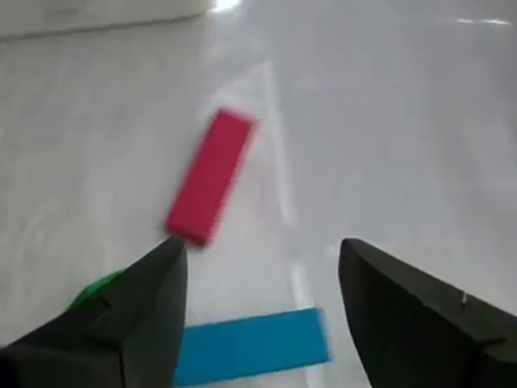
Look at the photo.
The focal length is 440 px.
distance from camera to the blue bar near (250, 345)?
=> Around 19.6 centimetres.
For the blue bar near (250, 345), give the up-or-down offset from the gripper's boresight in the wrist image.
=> Down by 8.0 centimetres.
